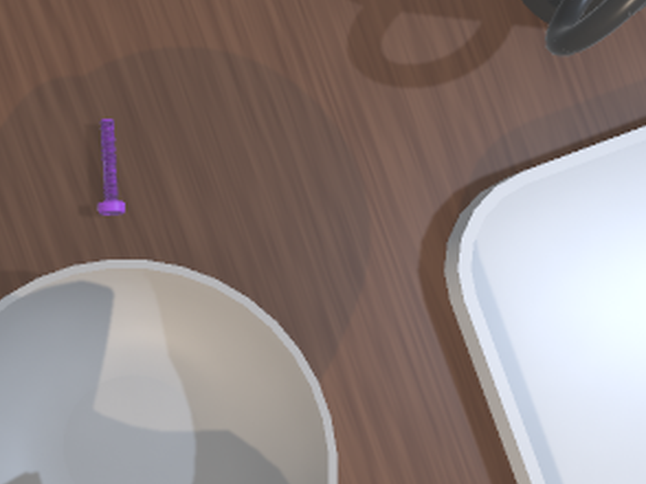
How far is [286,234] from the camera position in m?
0.260

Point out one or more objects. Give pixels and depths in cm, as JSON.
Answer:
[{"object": "bolt", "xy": [108, 172], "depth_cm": 23.4}, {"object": "bowl", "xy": [130, 467], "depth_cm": 22.5}]

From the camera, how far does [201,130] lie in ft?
0.837

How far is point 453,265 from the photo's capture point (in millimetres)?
269

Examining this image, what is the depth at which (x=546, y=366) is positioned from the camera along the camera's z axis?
28.0 cm

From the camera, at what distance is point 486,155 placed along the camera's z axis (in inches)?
11.33

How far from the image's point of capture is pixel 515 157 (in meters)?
0.291
